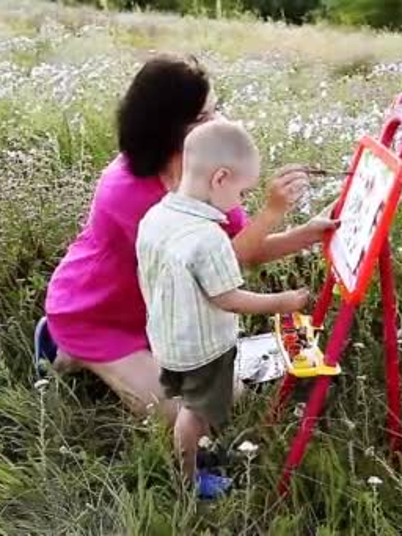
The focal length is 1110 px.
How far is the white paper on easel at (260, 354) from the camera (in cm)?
374.0
